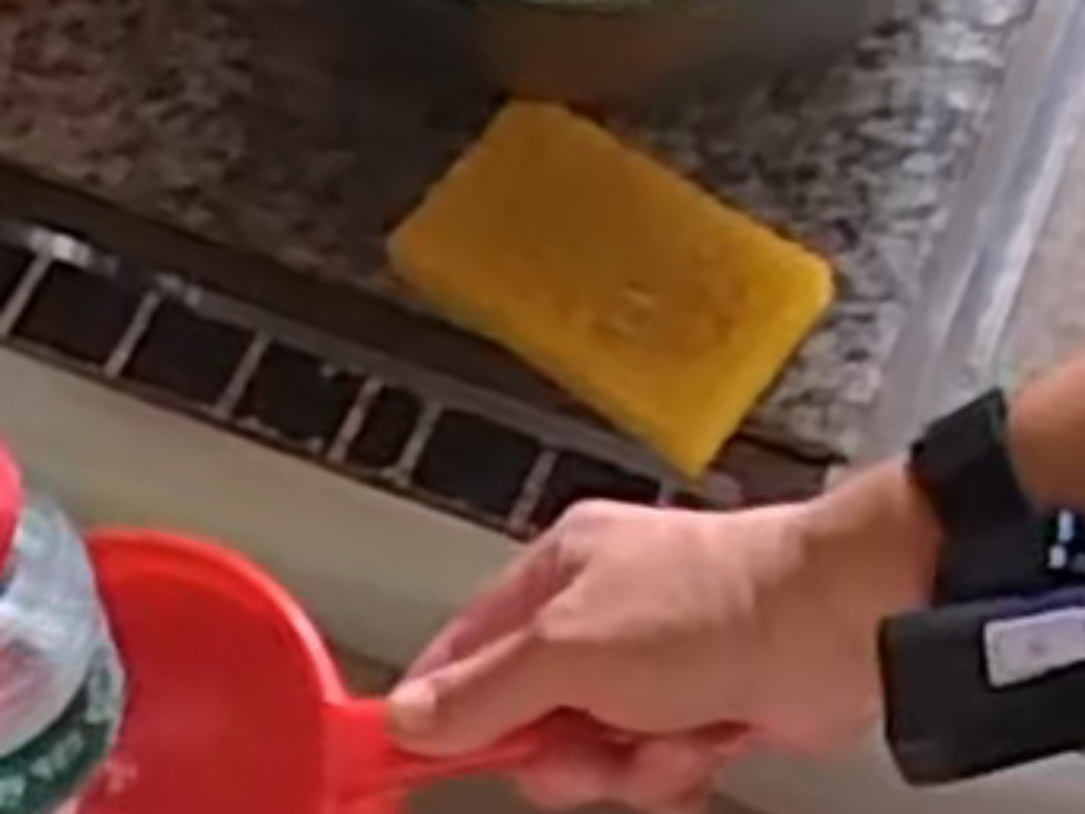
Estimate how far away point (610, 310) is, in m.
0.731
